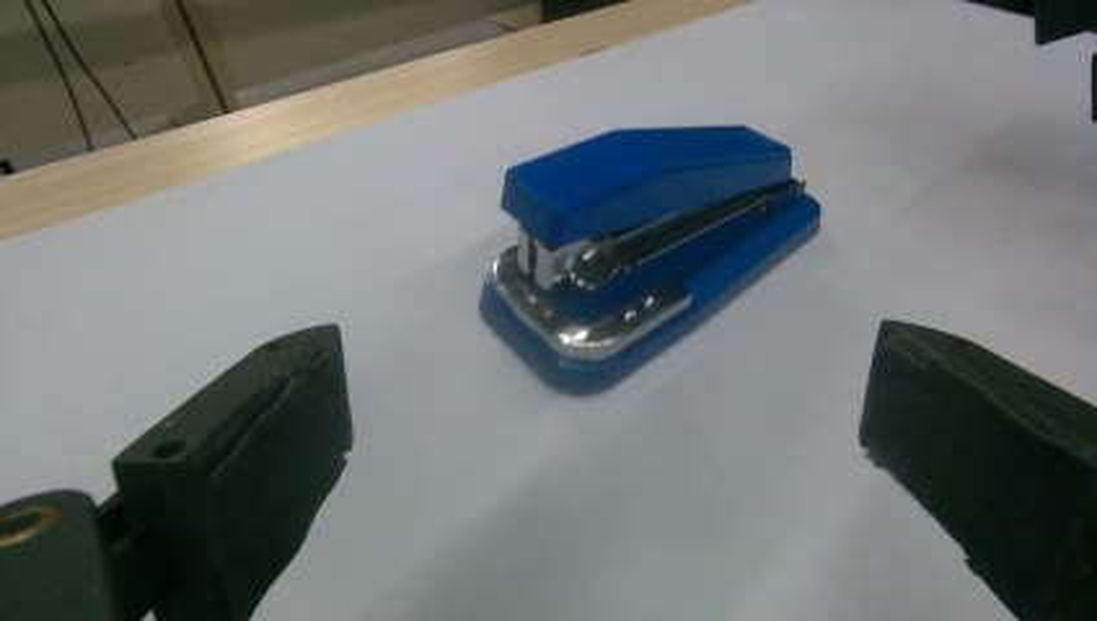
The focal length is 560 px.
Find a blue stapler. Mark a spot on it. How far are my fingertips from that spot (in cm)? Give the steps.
Where the fingertips would meet: at (596, 348), depth ≈ 11.4 cm
Blue stapler: at (661, 213), depth ≈ 16.5 cm
Ahead = object depth - fingertip depth = 16.5 - 11.4 = 5.1 cm
Right of the fingertips ≈ 2.3 cm
Down from the fingertips ≈ -3.6 cm
Total distance = √(ahead² + right² + down²) = √(5.1² + 2.3² + (-3.6)²) = 6.7 cm
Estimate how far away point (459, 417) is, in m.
0.161
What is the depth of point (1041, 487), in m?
0.064
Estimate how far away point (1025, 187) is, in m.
0.245
